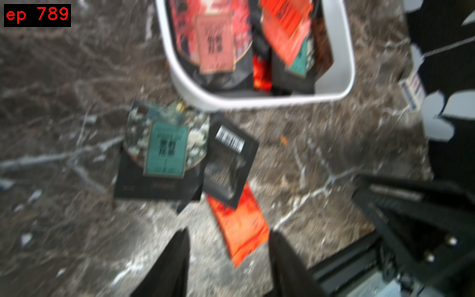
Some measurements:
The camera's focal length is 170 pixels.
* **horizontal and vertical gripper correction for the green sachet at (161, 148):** Left: 2.7 in / up: 0.4 in.
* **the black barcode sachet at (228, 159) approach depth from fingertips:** 4.2 in.
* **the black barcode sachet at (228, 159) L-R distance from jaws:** Left: 0.2 in.
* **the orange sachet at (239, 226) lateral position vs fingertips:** Right: 0.3 in.
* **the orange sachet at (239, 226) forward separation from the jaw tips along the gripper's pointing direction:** 2.7 in.
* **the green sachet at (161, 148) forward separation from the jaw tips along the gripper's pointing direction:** 3.2 in.
